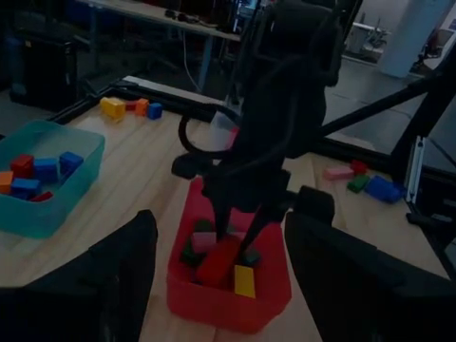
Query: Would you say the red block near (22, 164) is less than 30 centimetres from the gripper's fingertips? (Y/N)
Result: N
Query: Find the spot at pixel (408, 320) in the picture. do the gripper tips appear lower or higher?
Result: higher
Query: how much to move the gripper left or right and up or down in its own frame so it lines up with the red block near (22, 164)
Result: left 26.4 centimetres and down 8.3 centimetres
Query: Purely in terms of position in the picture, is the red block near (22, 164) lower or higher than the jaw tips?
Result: higher
